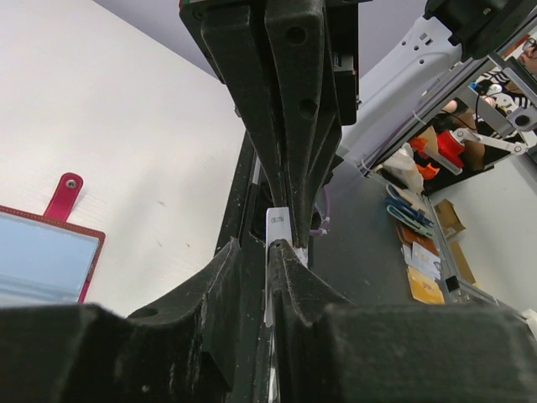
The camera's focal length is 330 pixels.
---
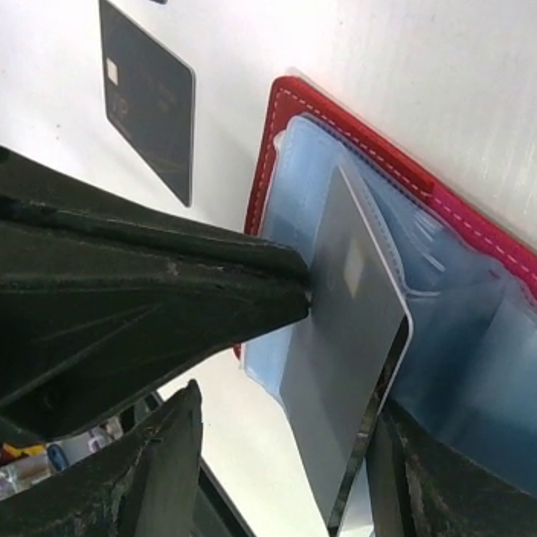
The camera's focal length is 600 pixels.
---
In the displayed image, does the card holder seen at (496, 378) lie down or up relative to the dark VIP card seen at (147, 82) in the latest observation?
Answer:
down
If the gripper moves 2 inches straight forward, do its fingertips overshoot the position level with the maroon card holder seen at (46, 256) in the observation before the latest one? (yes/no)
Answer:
no
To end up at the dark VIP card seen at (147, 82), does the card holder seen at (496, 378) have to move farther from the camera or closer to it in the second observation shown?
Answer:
farther
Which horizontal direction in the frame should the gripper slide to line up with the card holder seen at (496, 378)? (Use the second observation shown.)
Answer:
right
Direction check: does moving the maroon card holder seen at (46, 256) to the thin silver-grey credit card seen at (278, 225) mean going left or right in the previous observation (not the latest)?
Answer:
right
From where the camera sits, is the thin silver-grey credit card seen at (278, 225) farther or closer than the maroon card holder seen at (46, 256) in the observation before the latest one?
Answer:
closer
